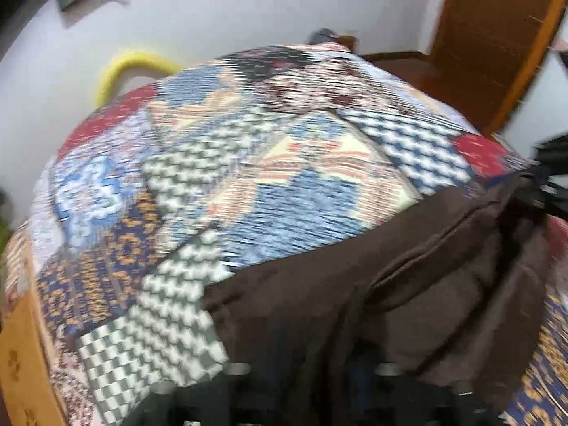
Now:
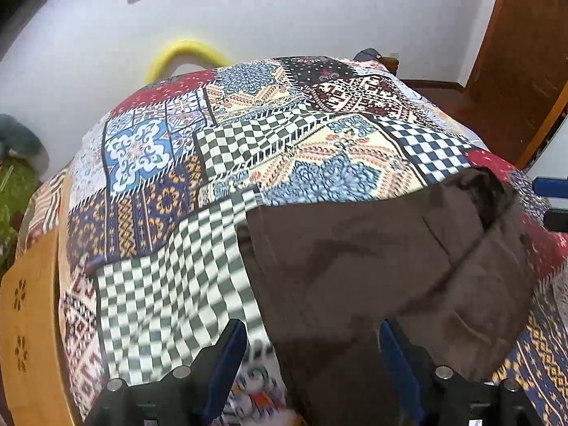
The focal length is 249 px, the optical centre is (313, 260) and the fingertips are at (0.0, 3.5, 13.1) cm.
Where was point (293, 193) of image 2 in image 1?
[259, 229]
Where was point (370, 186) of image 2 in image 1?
[349, 206]
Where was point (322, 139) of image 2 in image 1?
[284, 150]
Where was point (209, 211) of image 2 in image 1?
[171, 262]
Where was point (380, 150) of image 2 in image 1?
[354, 156]
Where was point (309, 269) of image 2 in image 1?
[291, 346]
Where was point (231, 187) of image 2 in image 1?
[189, 228]
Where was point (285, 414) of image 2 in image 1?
out of view
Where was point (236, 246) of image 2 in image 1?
[207, 312]
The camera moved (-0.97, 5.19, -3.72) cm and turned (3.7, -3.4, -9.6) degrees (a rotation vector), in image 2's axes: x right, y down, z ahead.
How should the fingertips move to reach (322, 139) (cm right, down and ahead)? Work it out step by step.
Same point in image 1: (284, 150)
Lens distortion: too large to triangulate
Estimated depth ≈ 29.4 cm
Right of the camera ≈ 1.2 cm
Down from the camera ≈ -15.6 cm
Offset = (right, down, depth) - fingertips = (1.2, -15.6, 29.4) - (0.0, 3.5, 13.1) = (1.2, -19.1, 16.3) cm
If I closed now, would that point be between the fingertips? no
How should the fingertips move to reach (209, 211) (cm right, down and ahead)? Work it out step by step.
Same point in image 1: (171, 262)
Lens distortion: noticeable, but triangulation still works here
Without the rotation = (171, 262) rotated by (-3.7, 3.4, 9.6) degrees = (190, 256)
Shift in y = 256 - 211 = 45 px
Pixels from centre = 256 - 260 = -4 px
Depth = (focal length × move down - pixels from centre × move ahead) / shift = (249 × 5.19 - (-4) × (-3.72)) / 45 = (1292.31 - 14.88) / 45 = 1277.43 / 45 = 28.4 cm
Right of the camera ≈ -12.8 cm
Down from the camera ≈ -6.0 cm
Offset = (right, down, depth) - fingertips = (-12.8, -6.0, 28.4) - (0.0, 3.5, 13.1) = (-12.8, -9.5, 15.3) cm
If I closed now, would that point be between the fingertips? no
